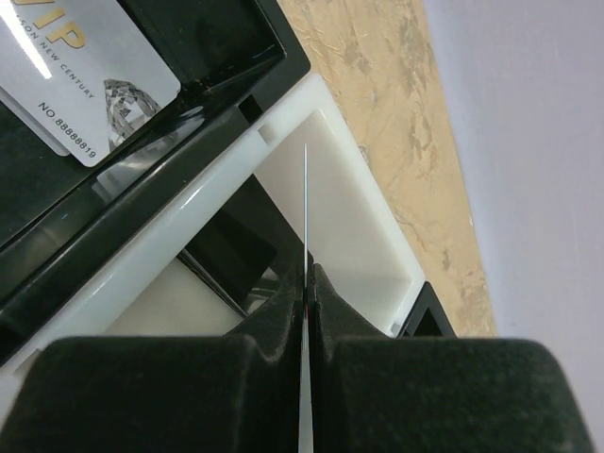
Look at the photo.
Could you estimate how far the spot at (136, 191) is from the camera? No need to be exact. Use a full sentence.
The scene depth at the spot at (136, 191) is 4 inches.
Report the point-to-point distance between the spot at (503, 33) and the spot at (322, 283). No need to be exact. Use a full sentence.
The estimated distance from the spot at (322, 283) to the spot at (503, 33) is 13 inches.
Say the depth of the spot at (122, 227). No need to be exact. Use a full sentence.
The spot at (122, 227) is at a depth of 4 inches.
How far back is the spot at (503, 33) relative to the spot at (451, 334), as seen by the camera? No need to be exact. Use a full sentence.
Along the optical axis, the spot at (503, 33) is offset behind the spot at (451, 334) by 4 inches.
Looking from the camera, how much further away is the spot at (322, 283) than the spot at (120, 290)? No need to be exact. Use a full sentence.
The depth of the spot at (322, 283) exceeds that of the spot at (120, 290) by 1 inch.
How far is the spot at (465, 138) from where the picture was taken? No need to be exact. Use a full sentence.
The spot at (465, 138) appears at a camera distance of 15 inches.
